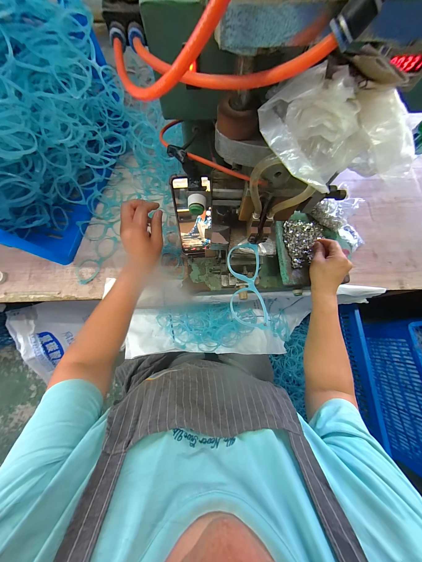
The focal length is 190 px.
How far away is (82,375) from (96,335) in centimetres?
6.0

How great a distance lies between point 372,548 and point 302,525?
5.4 centimetres

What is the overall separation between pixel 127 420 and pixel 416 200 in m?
0.853

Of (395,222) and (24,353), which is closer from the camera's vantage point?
(395,222)

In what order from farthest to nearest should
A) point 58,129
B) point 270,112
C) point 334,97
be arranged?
point 58,129, point 270,112, point 334,97

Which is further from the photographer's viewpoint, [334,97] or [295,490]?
[295,490]

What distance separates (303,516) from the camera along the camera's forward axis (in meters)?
0.166

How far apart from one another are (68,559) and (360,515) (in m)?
0.234

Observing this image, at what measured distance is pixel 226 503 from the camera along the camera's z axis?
0.560 ft

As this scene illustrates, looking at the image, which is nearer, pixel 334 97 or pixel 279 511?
pixel 334 97

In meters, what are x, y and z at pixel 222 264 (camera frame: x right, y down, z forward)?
(0.025, -0.035, 0.404)

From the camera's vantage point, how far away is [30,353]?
2.485ft

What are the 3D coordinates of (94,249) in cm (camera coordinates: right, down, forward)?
(-30.7, -8.5, 51.2)

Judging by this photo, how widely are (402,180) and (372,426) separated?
0.881 m

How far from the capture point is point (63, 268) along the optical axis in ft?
1.646

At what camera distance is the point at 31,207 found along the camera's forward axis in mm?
475

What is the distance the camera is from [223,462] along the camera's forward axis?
0.677ft

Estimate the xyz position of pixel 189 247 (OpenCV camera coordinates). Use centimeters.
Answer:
(-4.9, -7.7, 44.3)

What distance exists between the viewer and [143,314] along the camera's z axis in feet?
2.028

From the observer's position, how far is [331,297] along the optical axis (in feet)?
1.236

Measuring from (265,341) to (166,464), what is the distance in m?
0.475

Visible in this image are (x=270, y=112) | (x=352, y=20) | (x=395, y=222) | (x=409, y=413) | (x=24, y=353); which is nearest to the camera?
(x=352, y=20)

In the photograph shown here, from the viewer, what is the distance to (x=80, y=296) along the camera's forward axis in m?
0.485
